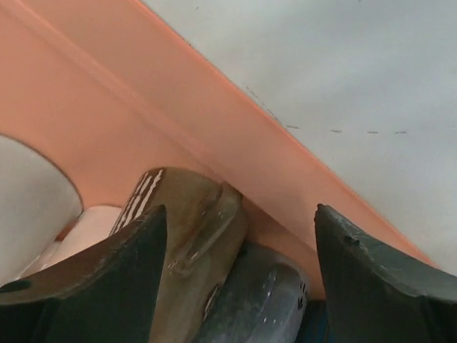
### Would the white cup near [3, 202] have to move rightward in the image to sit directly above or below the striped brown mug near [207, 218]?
yes

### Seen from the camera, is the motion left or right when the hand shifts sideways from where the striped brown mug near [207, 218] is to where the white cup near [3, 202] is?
left

